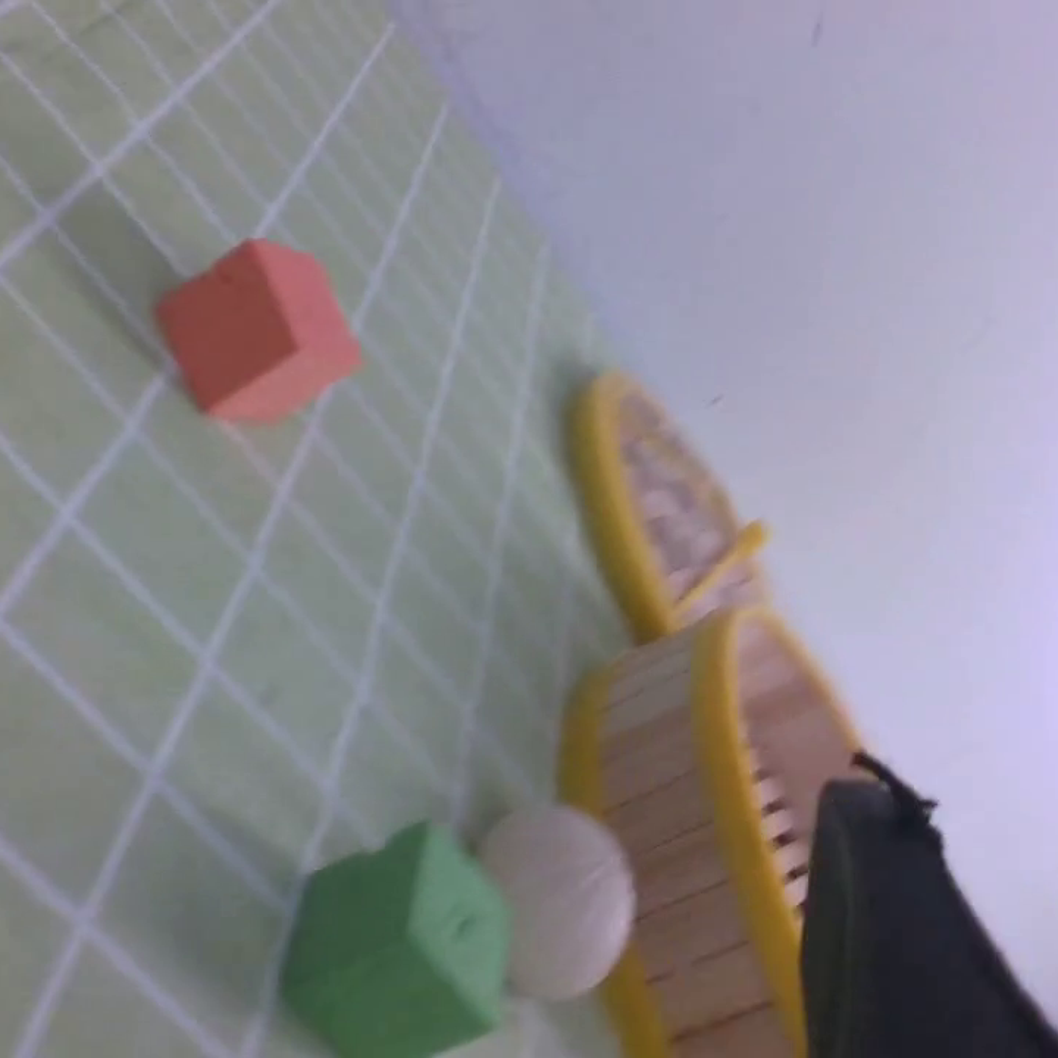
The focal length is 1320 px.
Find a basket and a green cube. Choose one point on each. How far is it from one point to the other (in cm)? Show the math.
Basket: at (709, 736), depth ≈ 42.9 cm
Green cube: at (394, 967), depth ≈ 27.8 cm
Gap in the image plane ≈ 9.2 cm
Depth gap = 42.9 - 27.8 = 15.1 cm
Distance = √(gap in the image plane² + depth gap²) = √(9.2² + 15.1²) = 17.7 cm
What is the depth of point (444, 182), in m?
0.64
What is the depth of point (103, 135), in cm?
37.9
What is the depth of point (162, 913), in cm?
26.5
